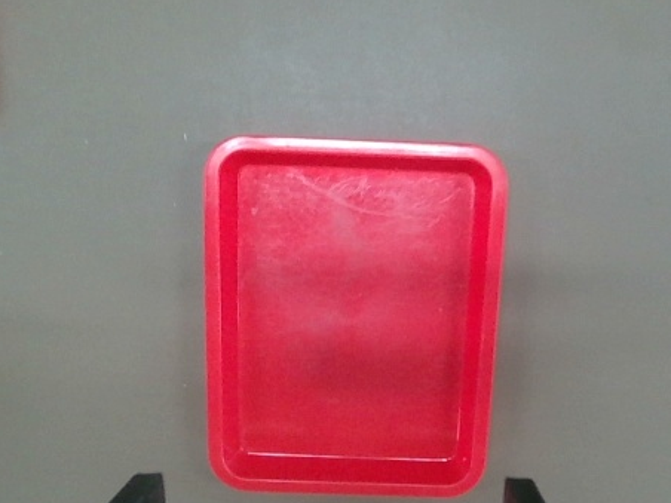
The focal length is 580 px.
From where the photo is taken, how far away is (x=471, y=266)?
534 mm

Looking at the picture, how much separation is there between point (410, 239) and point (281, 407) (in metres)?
0.209

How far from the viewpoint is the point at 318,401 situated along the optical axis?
22.17 inches

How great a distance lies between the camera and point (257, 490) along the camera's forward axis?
0.546 m

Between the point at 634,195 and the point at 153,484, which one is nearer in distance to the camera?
the point at 153,484

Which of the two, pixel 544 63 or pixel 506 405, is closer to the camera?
pixel 544 63

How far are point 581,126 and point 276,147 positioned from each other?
0.275 metres

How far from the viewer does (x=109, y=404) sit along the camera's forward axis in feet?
1.900

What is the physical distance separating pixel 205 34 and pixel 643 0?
15.30 inches

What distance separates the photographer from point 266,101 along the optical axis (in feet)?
1.742

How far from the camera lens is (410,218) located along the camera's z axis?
1.749ft

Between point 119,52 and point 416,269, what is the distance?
1.087 ft

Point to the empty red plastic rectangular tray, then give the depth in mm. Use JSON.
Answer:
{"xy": [354, 316], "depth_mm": 549}

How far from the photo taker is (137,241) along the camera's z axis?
1.823ft

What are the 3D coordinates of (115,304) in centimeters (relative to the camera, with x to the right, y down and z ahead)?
(-21.1, 5.2, 56.5)

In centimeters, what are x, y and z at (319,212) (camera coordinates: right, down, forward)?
(-1.4, -3.5, 53.8)

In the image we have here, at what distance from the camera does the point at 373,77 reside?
1.711ft
